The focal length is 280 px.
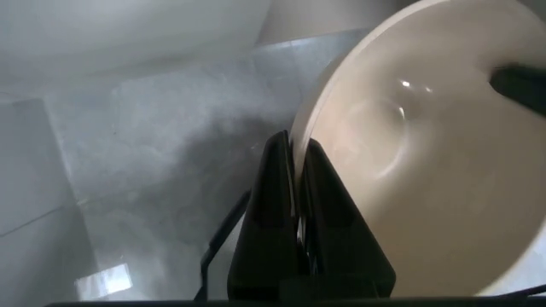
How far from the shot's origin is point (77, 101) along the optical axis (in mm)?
594

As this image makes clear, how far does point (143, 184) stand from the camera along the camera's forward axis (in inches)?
25.26

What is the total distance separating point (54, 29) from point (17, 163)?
35.8 centimetres

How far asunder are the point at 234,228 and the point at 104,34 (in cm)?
32.2

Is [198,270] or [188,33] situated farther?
[198,270]

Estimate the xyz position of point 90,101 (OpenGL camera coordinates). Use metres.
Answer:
(-0.390, 0.121, -0.600)

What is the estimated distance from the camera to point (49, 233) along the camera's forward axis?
514 mm

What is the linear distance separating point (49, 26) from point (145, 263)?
22.19 inches

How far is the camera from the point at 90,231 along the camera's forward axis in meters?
0.625

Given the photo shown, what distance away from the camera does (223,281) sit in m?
0.459

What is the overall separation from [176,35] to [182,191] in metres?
0.412

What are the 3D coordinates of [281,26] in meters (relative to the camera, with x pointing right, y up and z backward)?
(0.020, 0.254, -0.535)

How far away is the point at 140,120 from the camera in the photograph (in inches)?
24.68

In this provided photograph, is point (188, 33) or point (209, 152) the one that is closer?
point (188, 33)

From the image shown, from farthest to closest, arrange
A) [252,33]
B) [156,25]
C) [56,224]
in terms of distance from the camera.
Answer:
[56,224]
[252,33]
[156,25]

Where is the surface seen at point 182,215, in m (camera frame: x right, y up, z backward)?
(-0.210, -0.138, -0.665)

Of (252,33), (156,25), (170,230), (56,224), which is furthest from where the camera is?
(170,230)

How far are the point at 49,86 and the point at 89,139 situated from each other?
236 mm

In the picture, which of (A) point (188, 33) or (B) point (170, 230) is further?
(B) point (170, 230)

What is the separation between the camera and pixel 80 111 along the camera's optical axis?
59.8 centimetres

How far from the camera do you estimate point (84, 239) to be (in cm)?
60.9

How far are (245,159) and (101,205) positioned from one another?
33.9cm

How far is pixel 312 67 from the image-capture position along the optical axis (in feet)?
2.259
